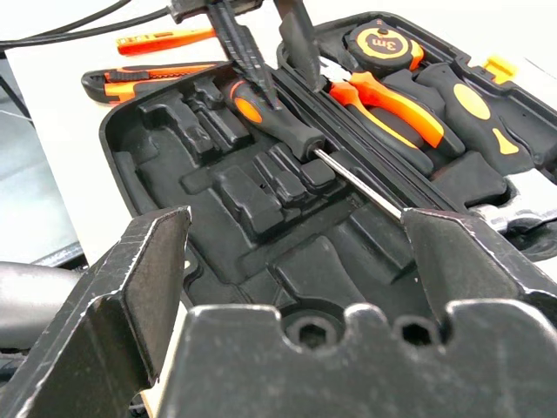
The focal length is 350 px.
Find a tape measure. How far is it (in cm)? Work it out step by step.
Pixel: (381, 51)
Edge pixels: (351, 31), (411, 70)
Size in pixels = √((411 − 351)² + (70 − 31)²) = 72 px
Physical size ≈ 6.3 cm
Distance = focal length × physical size / size in pixels = 350 × 6.3 / 72 = 30.6 cm
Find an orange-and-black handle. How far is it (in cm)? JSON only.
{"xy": [468, 115], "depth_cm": 24.8}
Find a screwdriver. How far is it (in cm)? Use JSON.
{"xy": [305, 139], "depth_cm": 23.2}
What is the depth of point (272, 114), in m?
0.243
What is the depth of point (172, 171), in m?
0.238
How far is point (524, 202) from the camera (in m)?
0.213
